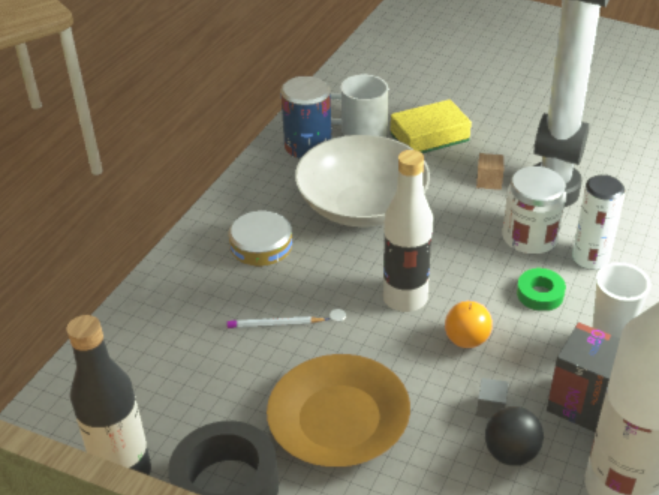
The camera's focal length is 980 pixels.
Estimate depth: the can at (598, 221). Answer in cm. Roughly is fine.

around 128 cm

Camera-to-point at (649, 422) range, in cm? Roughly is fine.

around 94 cm

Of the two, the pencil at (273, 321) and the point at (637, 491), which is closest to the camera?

the point at (637, 491)

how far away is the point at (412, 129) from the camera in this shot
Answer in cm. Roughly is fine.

around 153 cm

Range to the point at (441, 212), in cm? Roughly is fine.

around 144 cm

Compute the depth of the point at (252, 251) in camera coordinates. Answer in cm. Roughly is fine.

around 134 cm

